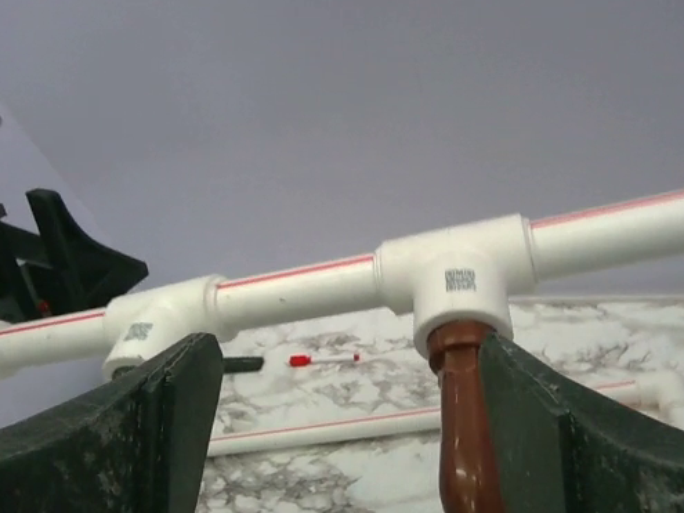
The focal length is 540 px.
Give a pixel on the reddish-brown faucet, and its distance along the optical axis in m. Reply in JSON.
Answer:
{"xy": [471, 480], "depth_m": 0.155}

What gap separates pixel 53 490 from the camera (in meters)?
0.07

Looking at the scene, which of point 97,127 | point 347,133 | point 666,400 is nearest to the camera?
point 666,400

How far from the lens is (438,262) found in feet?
0.69

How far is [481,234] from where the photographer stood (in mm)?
215

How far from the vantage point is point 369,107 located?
639 mm

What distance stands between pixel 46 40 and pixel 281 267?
1.468 ft

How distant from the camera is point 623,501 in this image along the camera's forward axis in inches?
2.41

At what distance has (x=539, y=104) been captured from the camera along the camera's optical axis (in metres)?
0.57

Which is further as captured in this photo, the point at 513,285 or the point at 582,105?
the point at 582,105

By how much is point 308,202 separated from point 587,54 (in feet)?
1.32

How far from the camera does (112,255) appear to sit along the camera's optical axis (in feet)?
1.33

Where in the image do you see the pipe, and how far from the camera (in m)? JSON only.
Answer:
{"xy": [297, 288], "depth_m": 0.241}

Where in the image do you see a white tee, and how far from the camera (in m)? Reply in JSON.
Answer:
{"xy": [459, 275], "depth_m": 0.202}

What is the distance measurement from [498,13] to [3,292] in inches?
18.92

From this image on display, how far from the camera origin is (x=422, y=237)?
0.750 ft

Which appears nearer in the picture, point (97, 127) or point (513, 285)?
point (513, 285)

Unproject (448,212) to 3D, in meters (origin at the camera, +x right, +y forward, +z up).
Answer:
(0.139, 0.701, 0.057)

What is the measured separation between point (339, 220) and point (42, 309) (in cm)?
45.7

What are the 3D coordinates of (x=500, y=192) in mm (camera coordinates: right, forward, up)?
(194, 654, 77)
